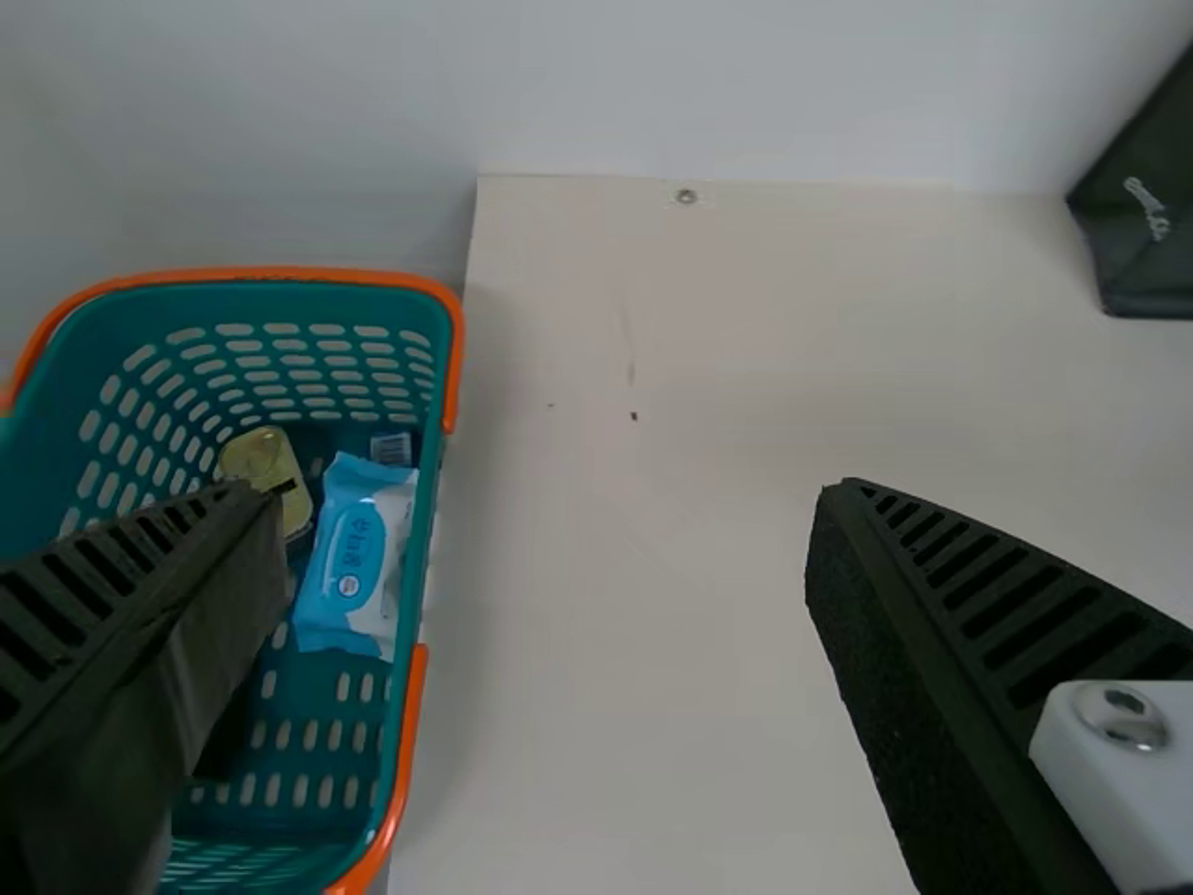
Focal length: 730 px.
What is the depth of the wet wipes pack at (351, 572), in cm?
54.5
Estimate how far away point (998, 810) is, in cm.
6.2
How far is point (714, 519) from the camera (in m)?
0.47
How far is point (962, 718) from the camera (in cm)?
7.1
